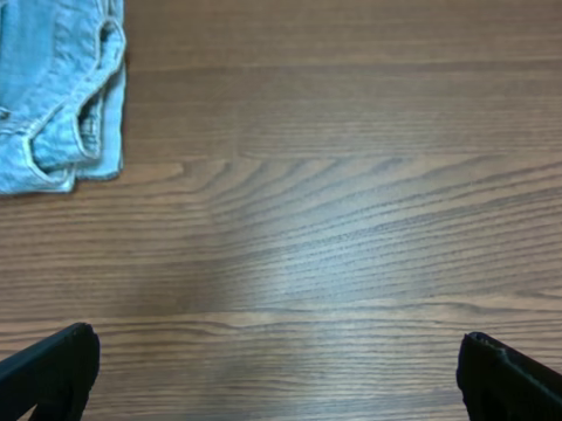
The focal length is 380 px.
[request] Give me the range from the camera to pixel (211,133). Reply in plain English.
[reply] The camera is 32.6 centimeters from pixel (211,133).
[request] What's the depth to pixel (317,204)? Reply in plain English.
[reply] Depth: 31.8 centimeters.
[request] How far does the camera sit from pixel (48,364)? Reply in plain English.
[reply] Close to 7.6 centimeters.
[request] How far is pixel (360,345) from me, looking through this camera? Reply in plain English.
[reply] Close to 29.7 centimeters.
